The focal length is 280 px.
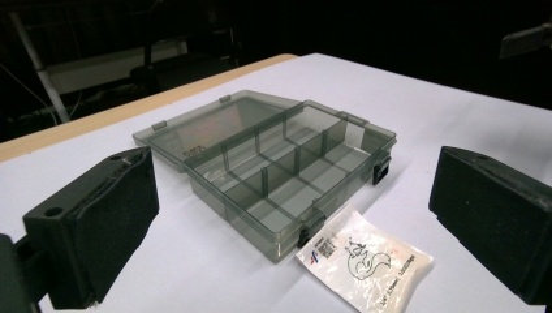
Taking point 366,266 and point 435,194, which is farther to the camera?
point 366,266

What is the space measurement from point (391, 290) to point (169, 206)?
21.0 centimetres

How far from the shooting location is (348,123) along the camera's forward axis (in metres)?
0.353

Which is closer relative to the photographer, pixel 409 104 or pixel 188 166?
pixel 188 166

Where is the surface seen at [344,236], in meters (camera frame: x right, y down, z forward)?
(0.062, 0.071, 0.249)

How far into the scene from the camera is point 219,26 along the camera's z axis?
1.341 meters

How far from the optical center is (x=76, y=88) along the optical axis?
4.720 feet

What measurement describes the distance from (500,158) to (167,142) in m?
0.422

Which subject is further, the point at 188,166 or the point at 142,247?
the point at 188,166

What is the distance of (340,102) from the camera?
0.474 metres

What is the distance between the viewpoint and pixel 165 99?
50.5cm

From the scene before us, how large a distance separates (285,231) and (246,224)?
0.139 ft

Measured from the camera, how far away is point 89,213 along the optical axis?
0.060m

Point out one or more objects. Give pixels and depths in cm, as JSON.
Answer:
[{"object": "box", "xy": [287, 174], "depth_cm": 30.3}, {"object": "packet", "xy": [365, 258], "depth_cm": 23.0}]

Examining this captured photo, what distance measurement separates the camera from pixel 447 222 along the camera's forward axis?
0.281 feet

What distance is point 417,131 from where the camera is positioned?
15.81 inches

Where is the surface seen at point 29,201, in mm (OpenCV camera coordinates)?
(-246, 46, 281)

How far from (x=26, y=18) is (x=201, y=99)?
1.300 metres
